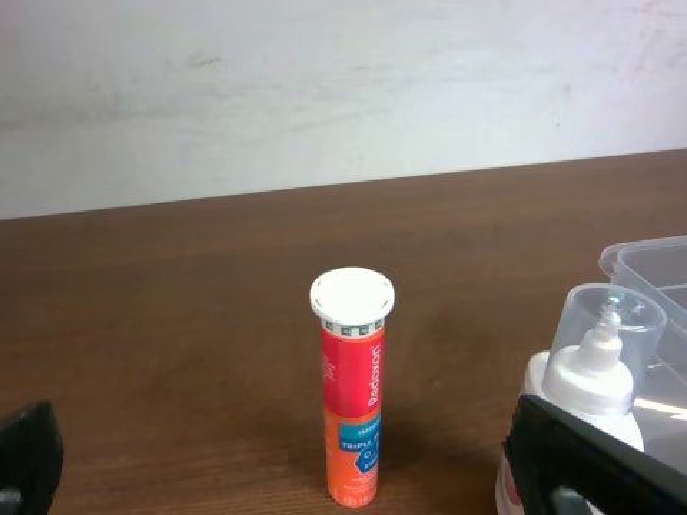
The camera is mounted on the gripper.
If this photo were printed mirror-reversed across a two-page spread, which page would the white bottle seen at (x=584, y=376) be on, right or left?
Left
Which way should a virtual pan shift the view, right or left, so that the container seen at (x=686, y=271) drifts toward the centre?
Right
